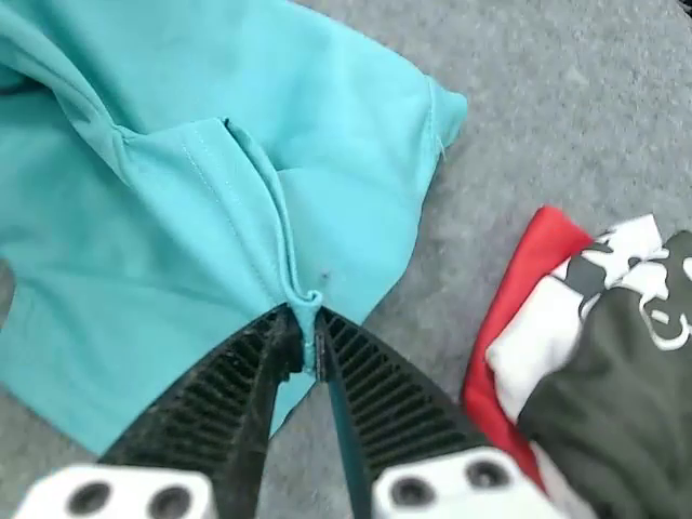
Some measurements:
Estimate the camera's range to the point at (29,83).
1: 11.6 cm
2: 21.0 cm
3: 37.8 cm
2: 21.0 cm
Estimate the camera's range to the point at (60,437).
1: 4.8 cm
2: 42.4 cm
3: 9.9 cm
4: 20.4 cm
4: 20.4 cm
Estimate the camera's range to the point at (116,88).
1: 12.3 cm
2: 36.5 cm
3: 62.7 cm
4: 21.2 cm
4: 21.2 cm
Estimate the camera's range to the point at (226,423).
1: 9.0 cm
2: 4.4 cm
1: 9.0 cm
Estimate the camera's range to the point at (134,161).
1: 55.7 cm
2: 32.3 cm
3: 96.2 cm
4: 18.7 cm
4: 18.7 cm
